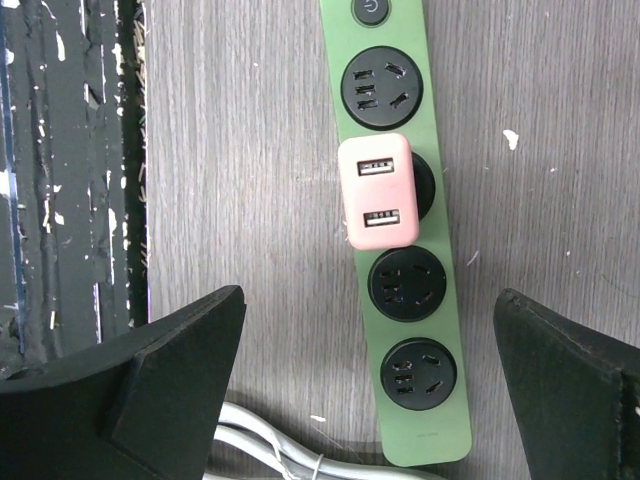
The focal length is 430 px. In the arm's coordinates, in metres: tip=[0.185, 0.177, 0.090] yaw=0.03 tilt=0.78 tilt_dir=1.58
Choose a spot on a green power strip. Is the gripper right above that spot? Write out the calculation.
Green power strip: pixel (427, 437)
Where the gripper would land: (364, 273)
Error right in the image ≈ 0.031 m
Error up in the image ≈ -0.082 m
Image right, in the arm's axes = (cos(yaw), sin(yaw)) = (cos(0.03), sin(0.03)) = (1.000, 0.030)
Image up, in the arm's axes = (-sin(yaw), cos(yaw)) = (-0.030, 1.000)
Move = error right × image right + error up × image up = 0.031 × (1.000, 0.030) + (-0.082) × (-0.030, 1.000) = (0.033, -0.081) m
New position = tip + move = (0.185, 0.177) + (0.033, -0.081) = (0.218, 0.096) m
Distance to move = √(0.033² + (-0.081)²) = 0.087 m
Lined up (within 0.02 m)? 0.087 ≥ 0.02, so no
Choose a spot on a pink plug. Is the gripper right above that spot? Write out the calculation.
Pink plug: pixel (374, 157)
Where the gripper would land: (364, 273)
Error right in the image ≈ 0.003 m
Error up in the image ≈ 0.048 m
Image right, in the arm's axes = (cos(yaw), sin(yaw)) = (cos(0.03), sin(0.03)) = (1.000, 0.030)
Image up, in the arm's axes = (-sin(yaw), cos(yaw)) = (-0.030, 1.000)
Move = error right × image right + error up × image up = 0.003 × (1.000, 0.030) + 0.048 × (-0.030, 1.000) = (0.002, 0.048) m
New position = tip + move = (0.185, 0.177) + (0.002, 0.048) = (0.187, 0.225) m
Distance to move = √(0.002² + 0.048²) = 0.048 m
Lined up (within 0.02 m)? 0.048 ≥ 0.02, so no
